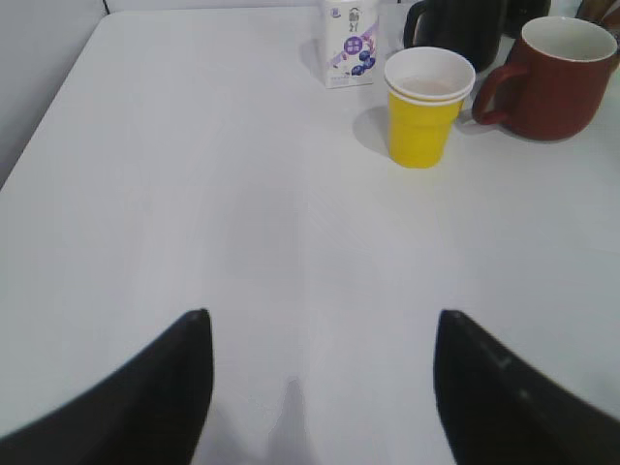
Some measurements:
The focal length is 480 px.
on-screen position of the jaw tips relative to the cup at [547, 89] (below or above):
Below.
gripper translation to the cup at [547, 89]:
Right by 7.7 inches, up by 1.2 inches, forward by 12.5 inches.
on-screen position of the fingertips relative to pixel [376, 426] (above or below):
Above.
